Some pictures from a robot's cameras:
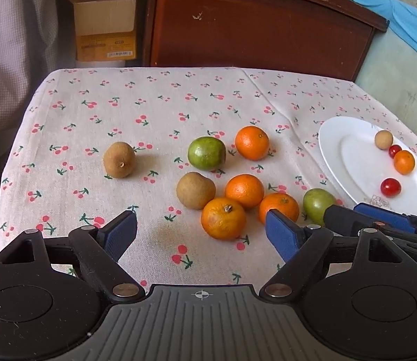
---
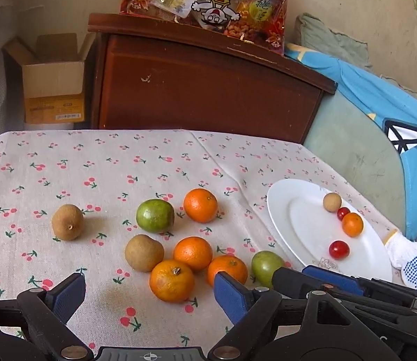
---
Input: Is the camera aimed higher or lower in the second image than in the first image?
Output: higher
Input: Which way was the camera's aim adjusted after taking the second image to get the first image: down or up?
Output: down
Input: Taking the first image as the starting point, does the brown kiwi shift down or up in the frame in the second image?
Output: down
